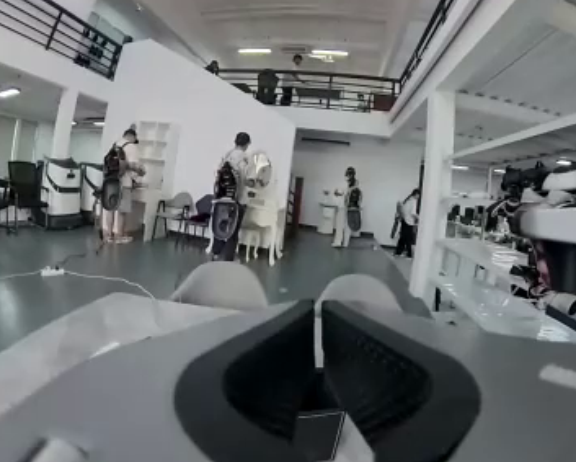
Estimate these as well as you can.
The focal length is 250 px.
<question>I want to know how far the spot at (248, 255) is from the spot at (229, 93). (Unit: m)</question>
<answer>2.65 metres</answer>
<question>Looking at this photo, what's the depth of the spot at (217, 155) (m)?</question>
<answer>3.86 metres</answer>
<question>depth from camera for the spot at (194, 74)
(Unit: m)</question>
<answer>3.69 metres</answer>
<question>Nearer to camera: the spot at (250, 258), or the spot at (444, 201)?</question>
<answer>the spot at (444, 201)</answer>
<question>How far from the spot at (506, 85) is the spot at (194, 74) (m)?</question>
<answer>4.84 metres</answer>
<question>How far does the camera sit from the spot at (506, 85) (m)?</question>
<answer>1.98 metres</answer>
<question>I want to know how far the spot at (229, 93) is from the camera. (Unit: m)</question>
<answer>3.67 metres</answer>
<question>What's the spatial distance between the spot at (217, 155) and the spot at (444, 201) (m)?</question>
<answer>3.36 metres</answer>
